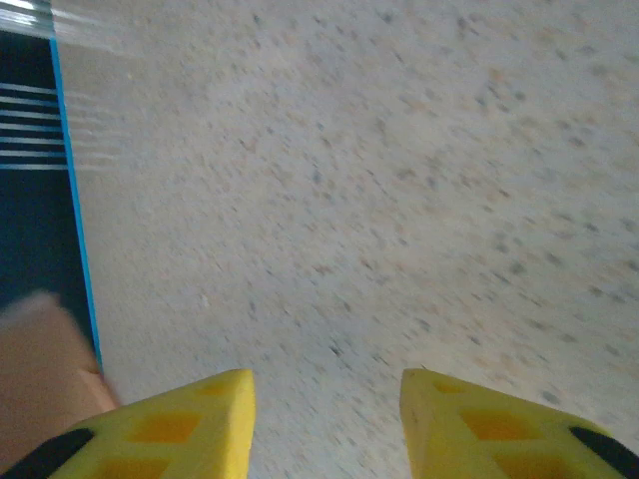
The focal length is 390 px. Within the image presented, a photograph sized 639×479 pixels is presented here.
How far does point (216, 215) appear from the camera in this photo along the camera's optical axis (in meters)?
0.23

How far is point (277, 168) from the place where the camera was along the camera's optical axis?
18.2 centimetres

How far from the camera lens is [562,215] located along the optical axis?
0.318 ft

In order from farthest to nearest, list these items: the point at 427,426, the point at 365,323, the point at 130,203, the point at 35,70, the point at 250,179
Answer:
the point at 35,70
the point at 130,203
the point at 250,179
the point at 365,323
the point at 427,426

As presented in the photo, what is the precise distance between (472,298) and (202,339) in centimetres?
20.0

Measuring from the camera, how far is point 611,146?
3.47 inches

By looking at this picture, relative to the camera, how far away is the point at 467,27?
10.9cm

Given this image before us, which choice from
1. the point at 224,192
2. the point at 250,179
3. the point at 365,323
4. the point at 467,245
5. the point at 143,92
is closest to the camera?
the point at 467,245

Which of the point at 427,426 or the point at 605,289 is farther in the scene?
the point at 605,289

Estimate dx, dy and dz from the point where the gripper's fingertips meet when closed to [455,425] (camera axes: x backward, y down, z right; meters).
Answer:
(0.029, -0.004, 0.021)

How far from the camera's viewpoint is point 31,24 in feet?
1.78

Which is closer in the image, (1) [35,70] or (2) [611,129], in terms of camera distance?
(2) [611,129]

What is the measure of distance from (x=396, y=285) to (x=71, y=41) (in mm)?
508

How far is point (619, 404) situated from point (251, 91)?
183mm

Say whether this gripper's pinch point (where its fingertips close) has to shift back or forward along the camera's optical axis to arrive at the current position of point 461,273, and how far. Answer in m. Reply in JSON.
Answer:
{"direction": "forward", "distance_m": 0.026}

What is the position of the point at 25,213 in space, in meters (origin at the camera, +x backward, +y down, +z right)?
(-0.539, -0.043, -0.412)

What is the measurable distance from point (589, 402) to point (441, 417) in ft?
0.19

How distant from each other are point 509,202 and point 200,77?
192 mm

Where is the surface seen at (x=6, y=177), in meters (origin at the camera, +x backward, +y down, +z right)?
(-0.529, -0.091, -0.430)

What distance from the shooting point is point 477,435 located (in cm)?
7.0

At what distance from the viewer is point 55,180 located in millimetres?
565

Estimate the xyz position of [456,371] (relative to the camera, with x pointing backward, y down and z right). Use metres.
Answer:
(-0.124, 0.041, 0.043)

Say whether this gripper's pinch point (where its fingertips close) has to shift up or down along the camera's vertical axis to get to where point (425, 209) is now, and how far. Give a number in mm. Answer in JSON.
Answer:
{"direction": "up", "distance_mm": 46}

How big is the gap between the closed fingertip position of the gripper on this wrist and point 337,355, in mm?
73

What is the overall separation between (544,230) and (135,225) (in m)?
0.33

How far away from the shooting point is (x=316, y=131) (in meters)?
0.16
